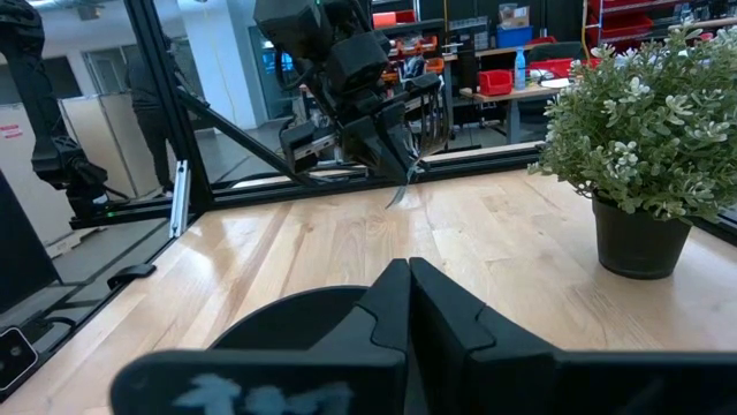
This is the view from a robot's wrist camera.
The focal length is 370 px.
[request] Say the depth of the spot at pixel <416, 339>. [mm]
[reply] 87
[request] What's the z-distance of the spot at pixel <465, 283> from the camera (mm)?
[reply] 393
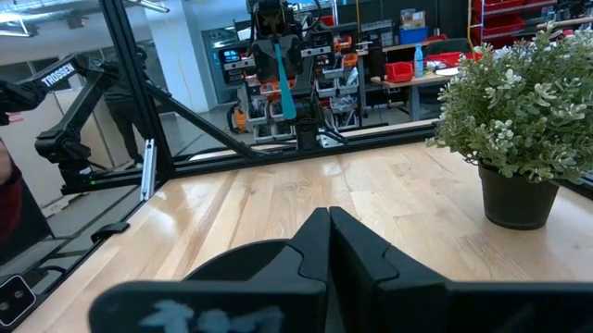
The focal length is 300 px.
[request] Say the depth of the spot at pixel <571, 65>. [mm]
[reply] 277
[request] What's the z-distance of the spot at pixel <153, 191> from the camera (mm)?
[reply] 657
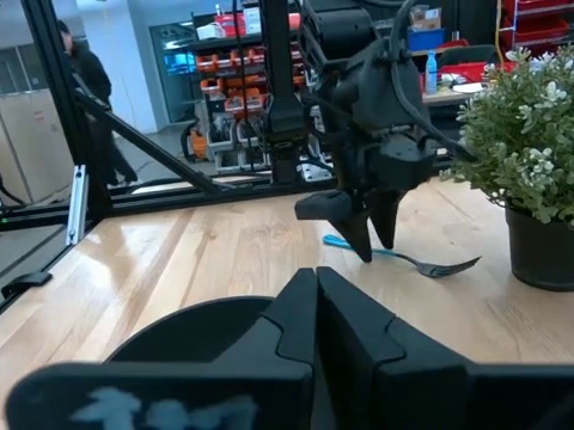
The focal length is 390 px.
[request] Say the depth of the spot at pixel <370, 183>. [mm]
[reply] 413
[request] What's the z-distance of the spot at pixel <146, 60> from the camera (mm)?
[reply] 4305
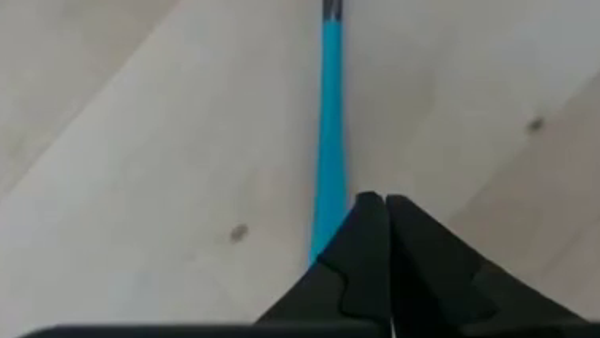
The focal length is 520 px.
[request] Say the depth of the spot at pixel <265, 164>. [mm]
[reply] 136
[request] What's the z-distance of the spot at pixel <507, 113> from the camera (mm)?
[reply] 125
